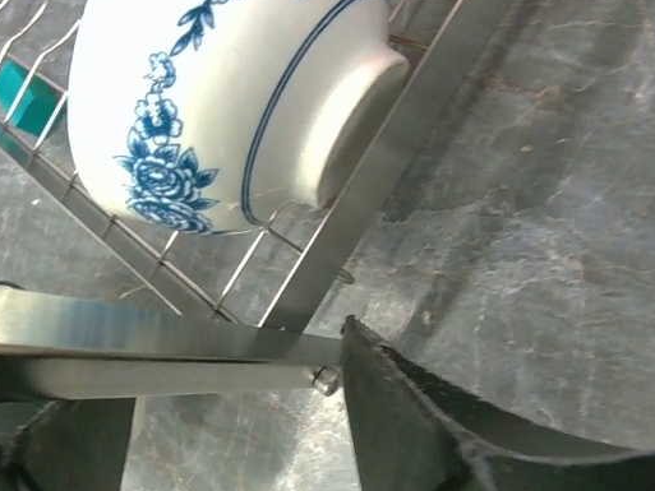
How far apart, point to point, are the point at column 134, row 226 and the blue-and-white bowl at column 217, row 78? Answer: approximately 19.6 cm
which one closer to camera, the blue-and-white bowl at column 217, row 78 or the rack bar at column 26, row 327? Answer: the rack bar
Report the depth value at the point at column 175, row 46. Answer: approximately 12.4 cm
